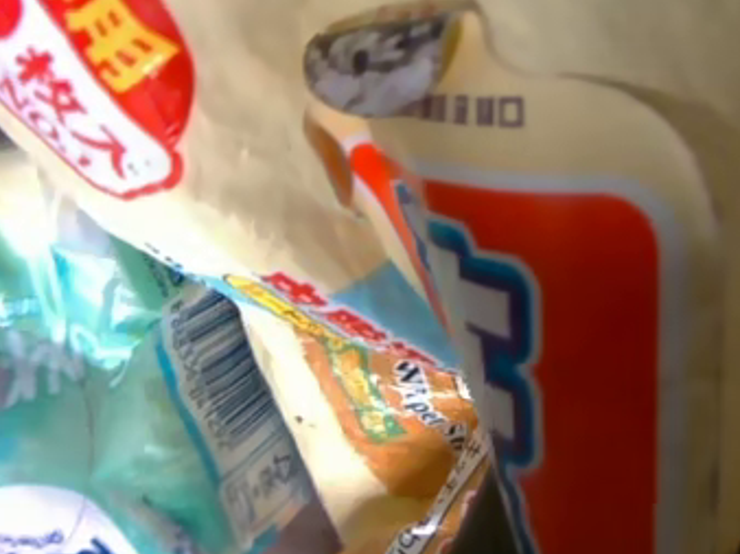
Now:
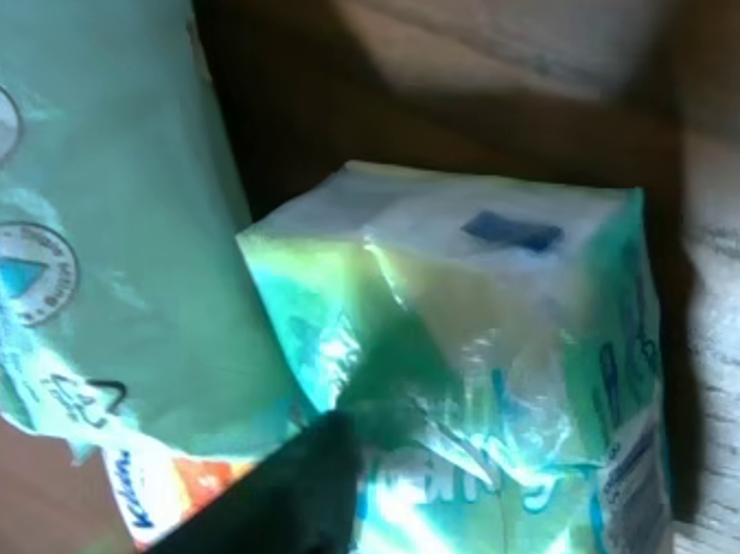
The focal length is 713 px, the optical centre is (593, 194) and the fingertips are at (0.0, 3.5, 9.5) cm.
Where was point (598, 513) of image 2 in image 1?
[168, 364]
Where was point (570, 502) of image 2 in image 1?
[142, 362]
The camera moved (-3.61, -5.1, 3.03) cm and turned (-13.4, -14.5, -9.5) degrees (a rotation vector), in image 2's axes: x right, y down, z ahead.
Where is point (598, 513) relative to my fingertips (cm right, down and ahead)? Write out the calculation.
In image 1: (168, 364)
Lens distortion: small
Corrected for the turn = (168, 364) rotated by (13.4, 14.5, 9.5) degrees = (383, 136)
Shift in y = 136 - 513 = -377 px
Pixels from centre = 136 - 194 = -58 px
Depth = (focal length * move down - pixels from centre * move ahead) / shift = (713 * (-5.1) - (-58) * 3.03) / (-377) = (-3636.3 - (-175.74)) / (-377) = -3460.56 / (-377) = 9.2 cm
Right of the camera = (x - centre x) * depth / focal length = (598 - 593) * 9.2 / 713 = 0.1 cm
Down from the camera = (y - centre y) * depth / focal length = (513 - 194) * 9.2 / 713 = 4.1 cm
From the fingertips = (right, down, depth) - fingertips = (0.1, 4.1, 9.2) - (0.0, 3.5, 9.5) = (0.1, 0.6, -0.3) cm
Between the fingers? yes
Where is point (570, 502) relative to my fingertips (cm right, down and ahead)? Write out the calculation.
In image 1: (142, 362)
Lens distortion: small
Corrected for the turn = (142, 362) rotated by (13.4, 14.5, 9.5) degrees = (363, 130)
Shift in y = 130 - 502 = -372 px
Pixels from centre = 130 - 194 = -64 px
Depth = (focal length * move down - pixels from centre * move ahead) / shift = (713 * (-5.1) - (-64) * 3.03) / (-372) = (-3636.3 - (-193.92)) / (-372) = -3442.38 / (-372) = 9.3 cm
Right of the camera = (x - centre x) * depth / focal length = (570 - 593) * 9.3 / 713 = -0.3 cm
Down from the camera = (y - centre y) * depth / focal length = (502 - 194) * 9.3 / 713 = 4.0 cm
From the fingertips = (right, down, depth) - fingertips = (-0.3, 4.0, 9.3) - (0.0, 3.5, 9.5) = (-0.3, 0.5, -0.2) cm
Between the fingers? yes
